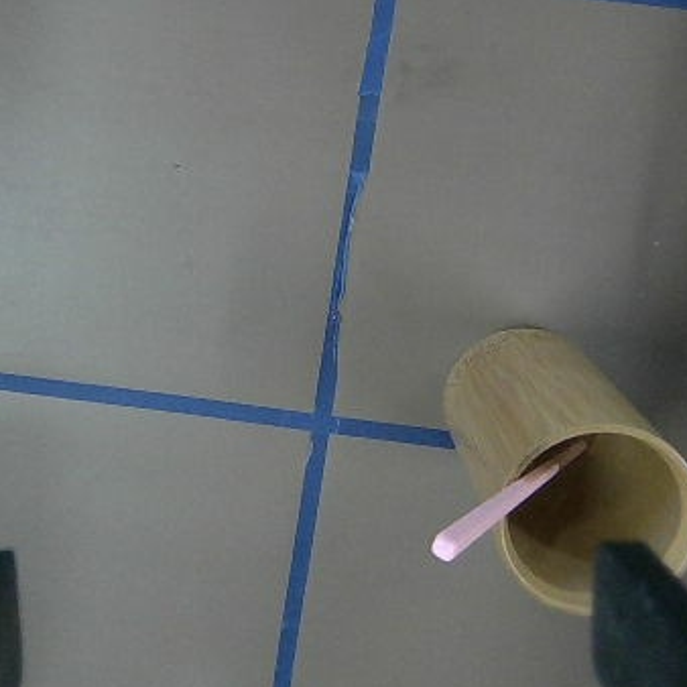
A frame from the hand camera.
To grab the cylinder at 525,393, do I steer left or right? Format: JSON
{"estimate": "right"}
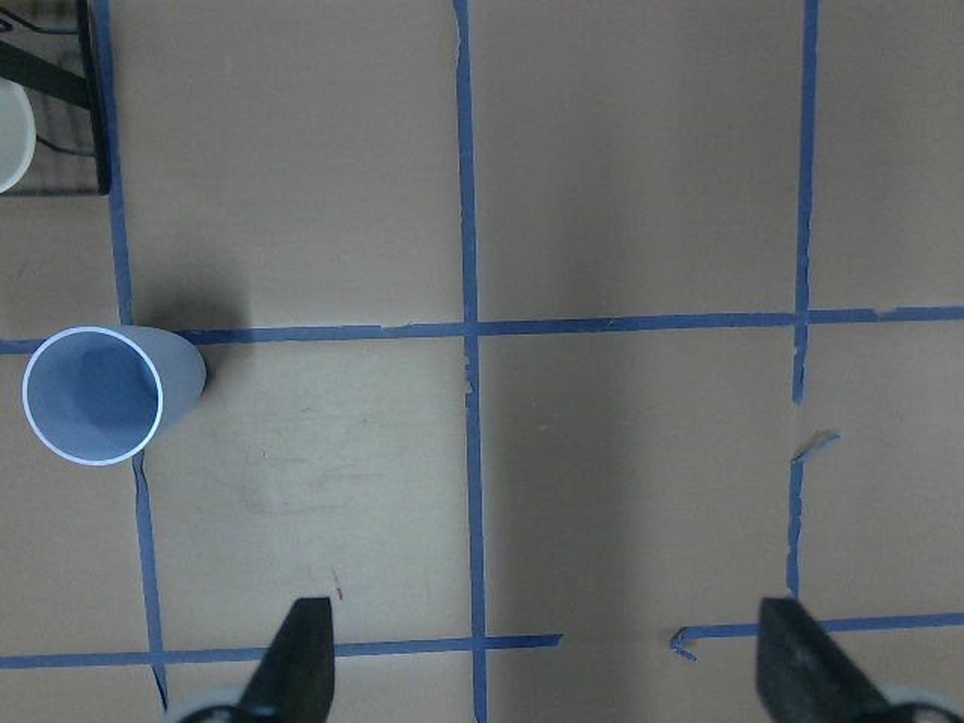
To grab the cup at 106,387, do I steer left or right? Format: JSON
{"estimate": "left"}
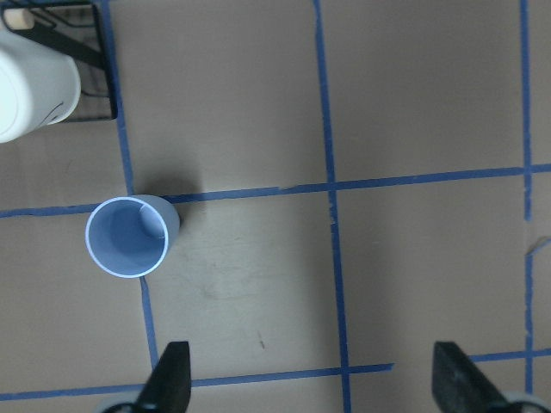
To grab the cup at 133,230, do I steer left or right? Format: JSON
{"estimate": "left"}
